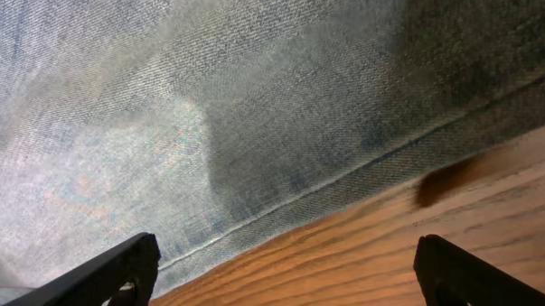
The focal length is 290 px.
The gripper is lined up with the denim at (221, 106) once it moves 0.02 m to the left and 0.04 m up.
The gripper's remaining advance to be level with the denim at (221, 106) is 0.03 m.
